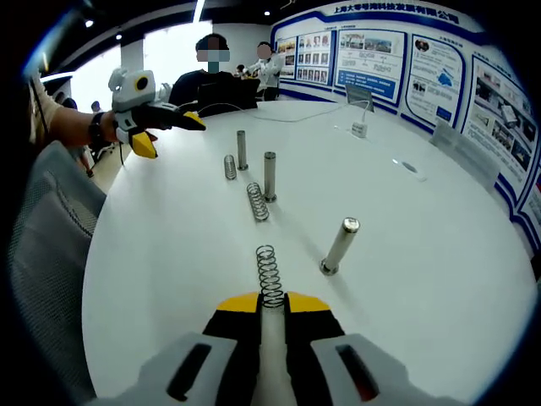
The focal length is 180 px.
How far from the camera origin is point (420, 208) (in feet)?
0.687

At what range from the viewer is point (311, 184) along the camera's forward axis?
0.234 m

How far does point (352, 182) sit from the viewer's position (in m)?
0.246

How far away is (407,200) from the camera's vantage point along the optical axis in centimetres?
22.1

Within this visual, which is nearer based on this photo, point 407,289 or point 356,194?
point 407,289

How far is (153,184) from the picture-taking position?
229mm

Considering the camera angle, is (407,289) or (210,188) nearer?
(407,289)

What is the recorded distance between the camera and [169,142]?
1.176ft

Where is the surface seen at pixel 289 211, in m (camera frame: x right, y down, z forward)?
(0.017, 0.003, 0.195)

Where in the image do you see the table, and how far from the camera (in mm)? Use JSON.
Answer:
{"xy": [211, 203], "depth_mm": 201}

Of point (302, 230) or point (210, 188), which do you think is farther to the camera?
point (210, 188)

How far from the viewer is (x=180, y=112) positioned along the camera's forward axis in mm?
229

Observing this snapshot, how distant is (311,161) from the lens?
283 mm

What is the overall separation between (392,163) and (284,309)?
363 mm

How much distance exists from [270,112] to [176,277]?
584mm

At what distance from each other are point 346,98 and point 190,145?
268.8 centimetres

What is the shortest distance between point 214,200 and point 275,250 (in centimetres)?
9.9

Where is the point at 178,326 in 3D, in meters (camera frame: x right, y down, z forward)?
(-0.072, 0.089, 0.099)
